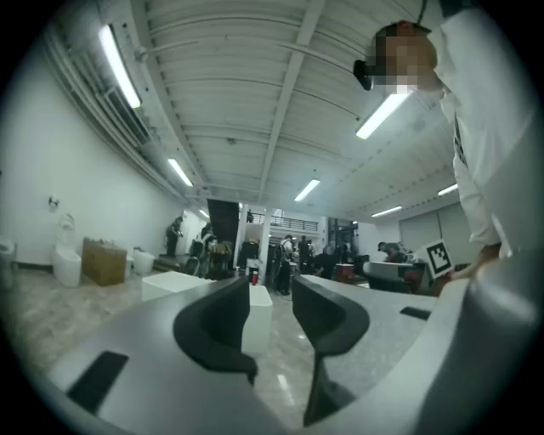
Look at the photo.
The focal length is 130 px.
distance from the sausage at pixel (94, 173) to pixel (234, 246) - can't see any sausage
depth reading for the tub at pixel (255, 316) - 1.12 m
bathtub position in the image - no bathtub in this image
